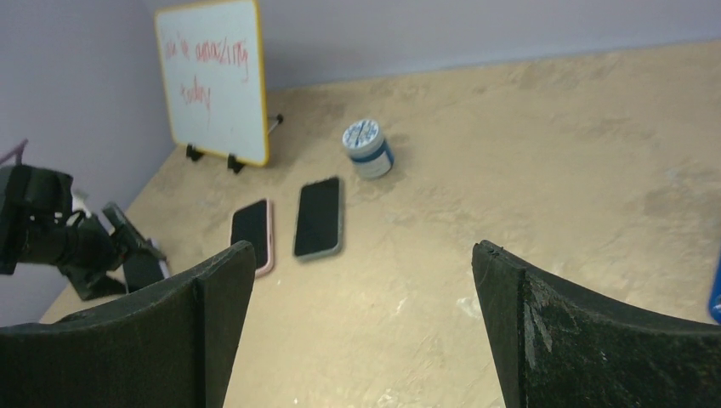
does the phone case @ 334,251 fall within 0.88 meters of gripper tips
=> yes
